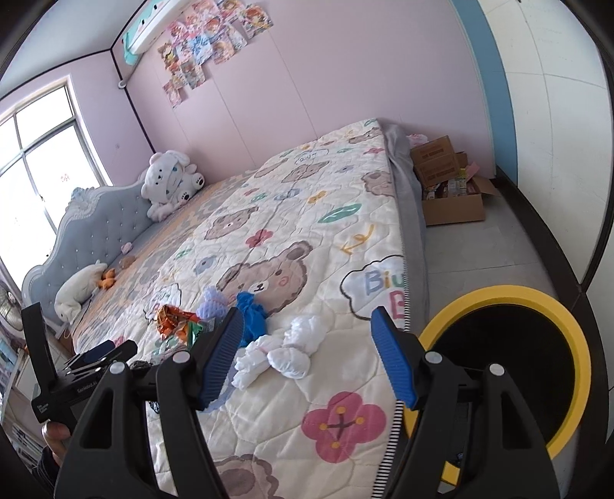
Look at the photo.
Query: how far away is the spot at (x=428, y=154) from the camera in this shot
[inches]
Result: About 44.5 in.
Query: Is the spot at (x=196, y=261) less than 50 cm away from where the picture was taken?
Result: No
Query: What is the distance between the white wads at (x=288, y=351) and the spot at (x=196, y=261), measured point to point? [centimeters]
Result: About 54.7 cm.
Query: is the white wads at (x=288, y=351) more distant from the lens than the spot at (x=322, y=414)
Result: Yes
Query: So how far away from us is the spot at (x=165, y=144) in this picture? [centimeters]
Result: Its depth is about 198.6 cm.
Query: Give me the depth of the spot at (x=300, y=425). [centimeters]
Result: Looks like 20.4 cm.
